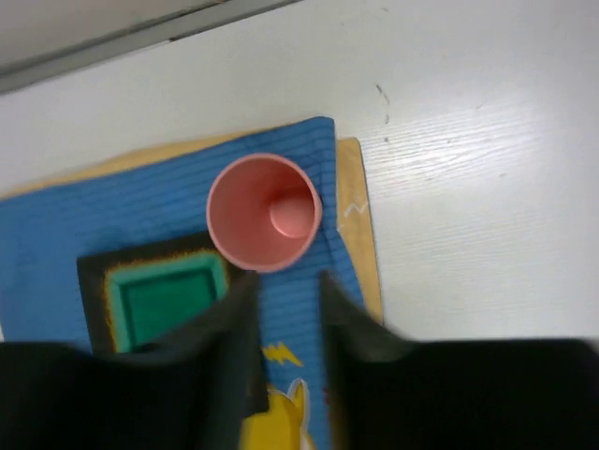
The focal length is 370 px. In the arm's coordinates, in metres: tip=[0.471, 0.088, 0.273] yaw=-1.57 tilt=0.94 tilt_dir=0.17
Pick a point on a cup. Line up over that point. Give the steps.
Cup: pixel (264, 211)
Where the gripper would land: (347, 256)
Offset right in the picture ~ -0.086 m
Offset up in the picture ~ 0.048 m
Picture right, in the arm's axes = (cos(yaw), sin(yaw)) = (cos(-1.57), sin(-1.57)) = (0.001, -1.000)
Picture up, in the arm's axes = (-sin(yaw), cos(yaw)) = (1.000, 0.001)
Move = offset right * picture right + offset up * picture up = -0.086 * (0.001, -1.000) + 0.048 * (1.000, 0.001) = (0.048, 0.086) m
Goal = tip + move = (0.471, 0.088) + (0.048, 0.086) = (0.519, 0.174) m
Distance to move = sqrt(0.048**2 + 0.086**2) = 0.098 m
Lined up to begin with (within 0.02 m)? 0.098 >= 0.02, so no
